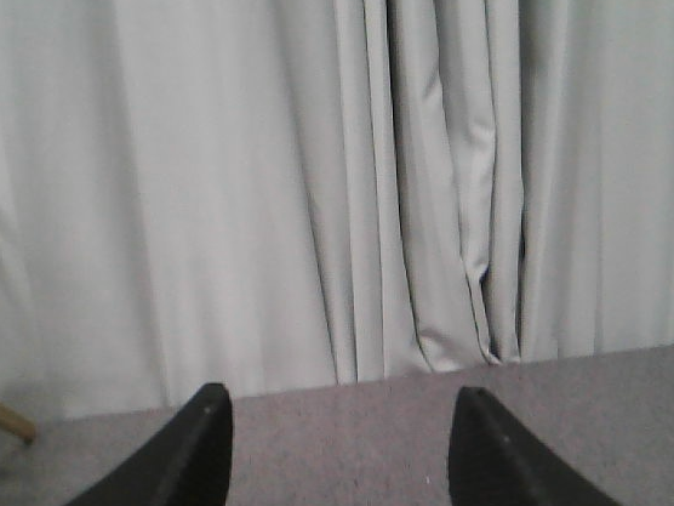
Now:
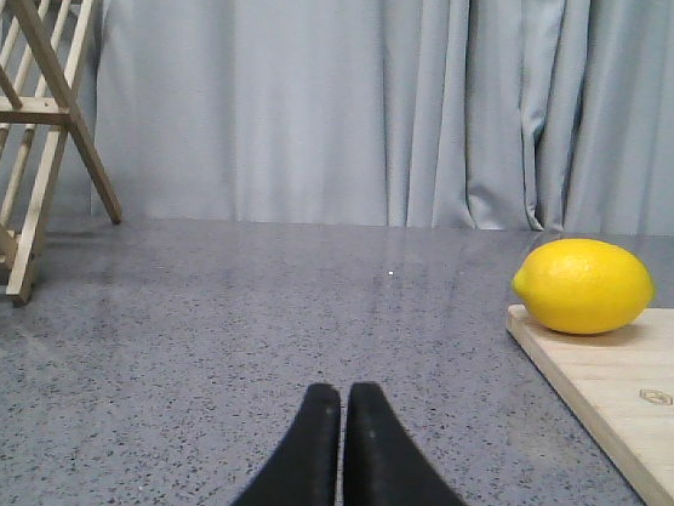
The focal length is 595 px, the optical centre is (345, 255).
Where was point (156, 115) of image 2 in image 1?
[62, 314]
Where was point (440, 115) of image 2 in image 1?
[379, 269]
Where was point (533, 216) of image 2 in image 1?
[489, 352]
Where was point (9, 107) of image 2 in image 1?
out of view
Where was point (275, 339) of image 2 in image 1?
out of view
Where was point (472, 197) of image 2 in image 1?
[423, 338]
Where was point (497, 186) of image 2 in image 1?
[448, 328]
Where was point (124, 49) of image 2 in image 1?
[13, 252]
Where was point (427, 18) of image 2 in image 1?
[353, 176]
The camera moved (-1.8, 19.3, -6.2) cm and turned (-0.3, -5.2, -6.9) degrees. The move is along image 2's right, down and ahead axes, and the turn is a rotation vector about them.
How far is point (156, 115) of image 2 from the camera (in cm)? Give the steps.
Same point in image 1: (62, 314)
Lens distortion: small
Without the rotation = (62, 314) rotated by (0.3, 5.2, 6.9) degrees = (121, 279)
Disparity in y = 279 - 115 = 164 px
Pixels from centre = 279 - 255 = 24 px
Depth = (focal length * move down - pixels from centre * move ahead) / disparity = (595 * 19.3 - 24 * (-6.2)) / 164 = (11483.5 - (-148.8)) / 164 = 11632.3 / 164 = 70.9 cm
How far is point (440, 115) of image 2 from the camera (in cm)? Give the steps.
Same point in image 1: (379, 269)
Lens distortion: small
Without the rotation = (379, 269) rotated by (0.3, 5.2, 6.9) degrees = (432, 273)
Disparity in y = 273 - 115 = 158 px
Pixels from centre = 273 - 255 = 18 px
Depth = (focal length * move down - pixels from centre * move ahead) / disparity = (595 * 19.3 - 18 * (-6.2)) / 158 = (11483.5 - (-111.6)) / 158 = 11595.1 / 158 = 73.4 cm
